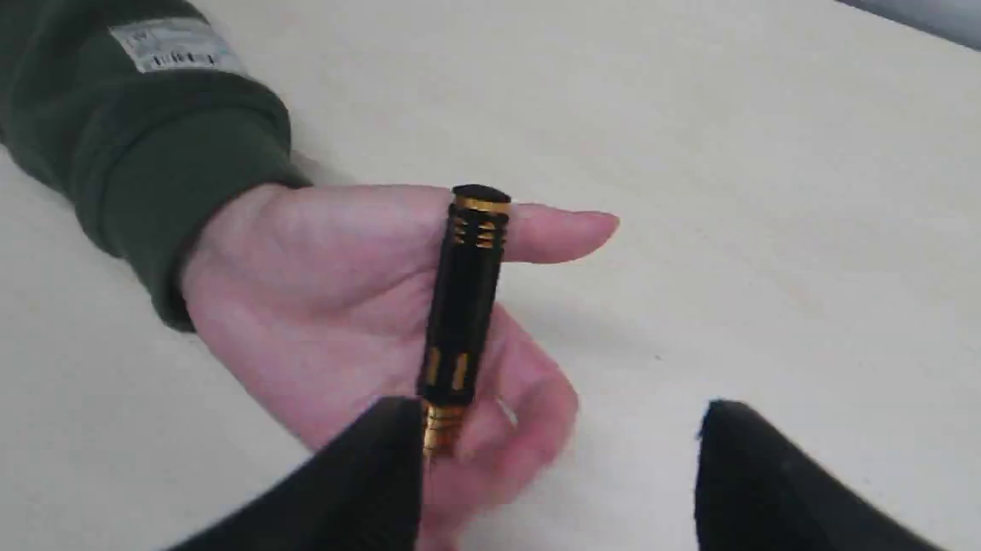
The screwdriver is located 0.090 m from the end effector's fingertips.
